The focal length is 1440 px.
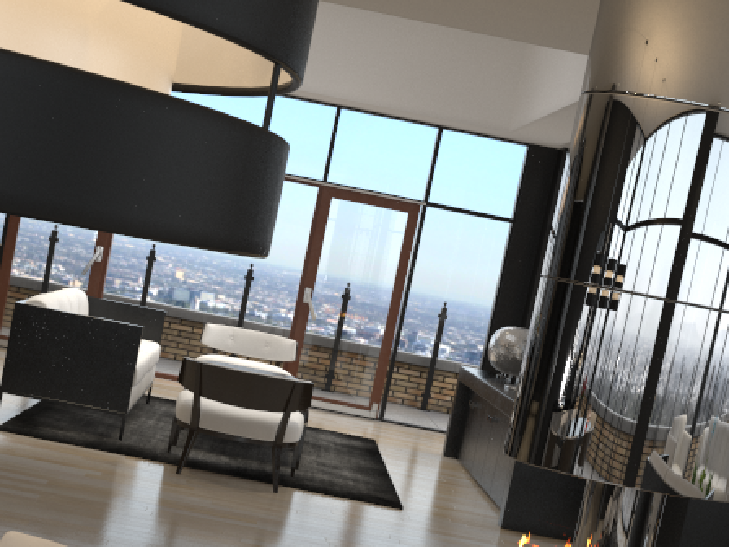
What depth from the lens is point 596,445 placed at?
4.48 m

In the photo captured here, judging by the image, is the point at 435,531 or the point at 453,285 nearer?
the point at 435,531

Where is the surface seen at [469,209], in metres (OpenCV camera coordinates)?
(0.95, -0.57, 13.26)

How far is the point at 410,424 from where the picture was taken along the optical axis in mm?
13272

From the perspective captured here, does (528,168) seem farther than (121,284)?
No

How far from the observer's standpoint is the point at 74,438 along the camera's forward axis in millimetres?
8600

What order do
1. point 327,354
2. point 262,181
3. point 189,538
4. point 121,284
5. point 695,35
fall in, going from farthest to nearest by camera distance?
point 121,284
point 327,354
point 189,538
point 695,35
point 262,181

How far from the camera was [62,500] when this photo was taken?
6.84 metres

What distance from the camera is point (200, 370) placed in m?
8.23

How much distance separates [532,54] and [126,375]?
5.01 metres

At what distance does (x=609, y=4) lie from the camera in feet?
15.1

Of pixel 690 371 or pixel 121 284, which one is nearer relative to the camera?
pixel 690 371

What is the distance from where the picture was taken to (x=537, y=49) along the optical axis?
472 inches

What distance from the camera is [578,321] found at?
178 inches

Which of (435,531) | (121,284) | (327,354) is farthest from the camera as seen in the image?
(121,284)

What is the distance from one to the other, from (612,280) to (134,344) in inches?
195

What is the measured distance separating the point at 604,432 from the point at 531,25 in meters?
3.40

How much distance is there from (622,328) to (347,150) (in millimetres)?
8846

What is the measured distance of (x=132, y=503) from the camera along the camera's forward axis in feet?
23.3

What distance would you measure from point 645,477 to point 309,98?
354 inches

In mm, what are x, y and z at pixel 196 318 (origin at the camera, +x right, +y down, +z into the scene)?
(-1759, 469, 14936)

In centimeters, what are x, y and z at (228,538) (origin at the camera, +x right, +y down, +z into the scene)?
(-65, 126, 677)

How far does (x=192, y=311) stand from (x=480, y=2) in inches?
330
